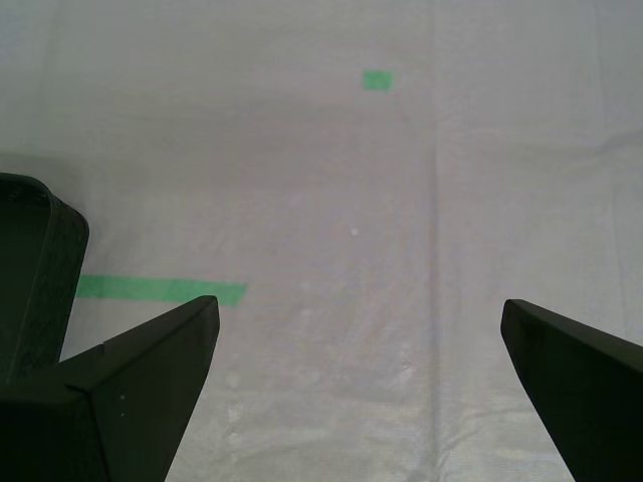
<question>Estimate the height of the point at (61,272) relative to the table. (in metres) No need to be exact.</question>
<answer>0.03</answer>
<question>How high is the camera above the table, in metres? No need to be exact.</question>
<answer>0.33</answer>
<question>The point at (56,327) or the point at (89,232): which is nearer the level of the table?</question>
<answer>point at (89,232)</answer>
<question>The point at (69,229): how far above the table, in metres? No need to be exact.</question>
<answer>0.03</answer>
